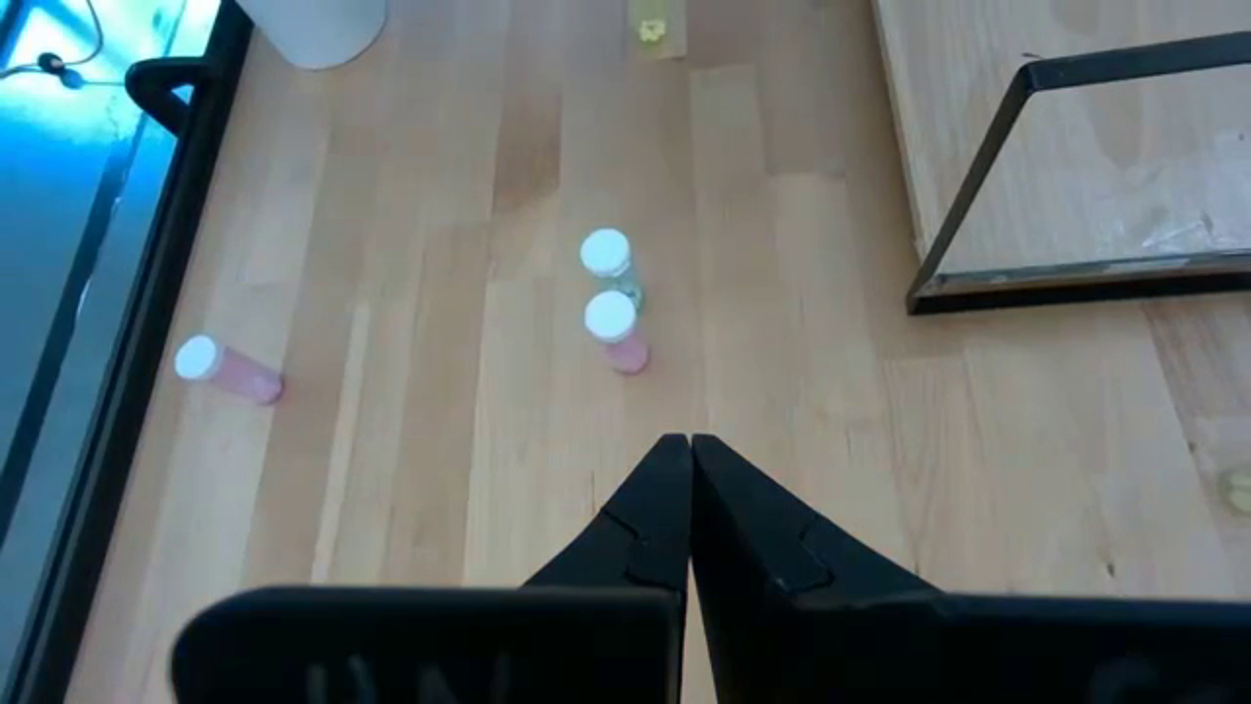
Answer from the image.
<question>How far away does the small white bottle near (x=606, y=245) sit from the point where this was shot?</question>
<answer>338 mm</answer>
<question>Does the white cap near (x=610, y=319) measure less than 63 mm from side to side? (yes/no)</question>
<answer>yes</answer>
